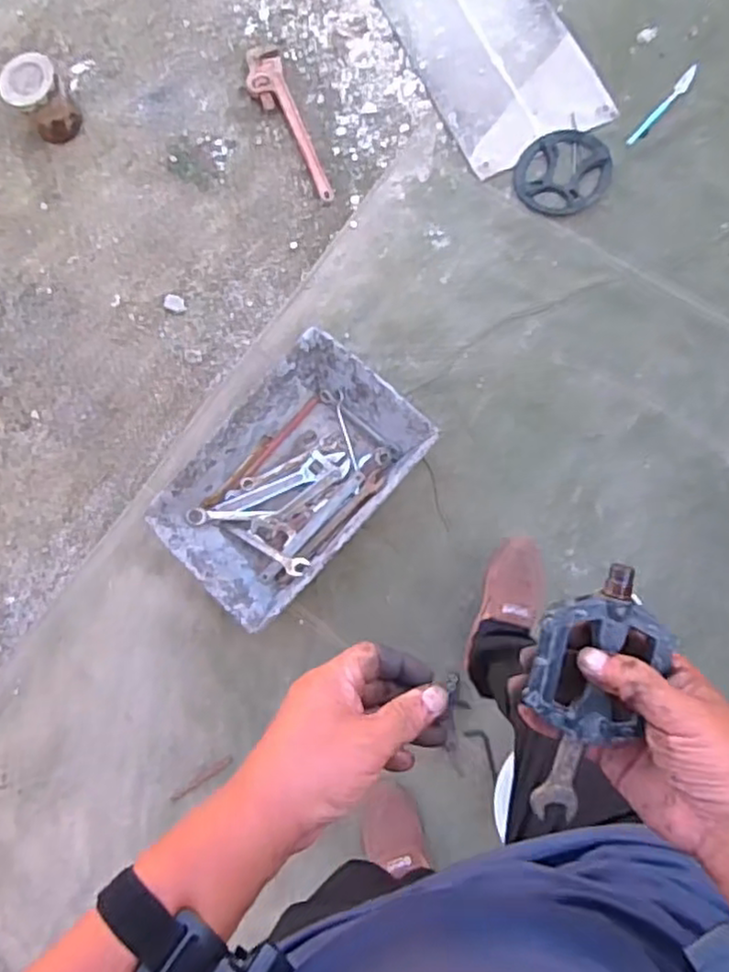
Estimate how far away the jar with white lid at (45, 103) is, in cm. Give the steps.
Opposite edges: (14, 57), (62, 144)
Real size across the line of sight ≈ 20.7 cm
Size in pixels = √((62 − 14)² + (144 − 57)²) = 99 px
Focal length ≈ 680 px
Distance from the camera = focal length × real size / size in pixels = 680 × 20.7 / 99 = 142.2 cm
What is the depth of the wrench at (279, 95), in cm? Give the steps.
Opposite edges: (262, 47), (322, 201)
Real size across the line of sight ≈ 34.6 cm
Size in pixels = √((322 − 262)² + (201 − 47)²) = 165 px
Distance from the camera = focal length × real size / size in pixels = 680 × 34.6 / 165 = 142.6 cm
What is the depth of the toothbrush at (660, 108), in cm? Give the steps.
Opposite edges: (698, 66), (628, 146)
Real size across the line of sight ≈ 20.6 cm
Size in pixels = √((698 − 628)² + (146 − 66)²) = 106 px
Distance from the camera = focal length × real size / size in pixels = 680 × 20.6 / 106 = 132.2 cm
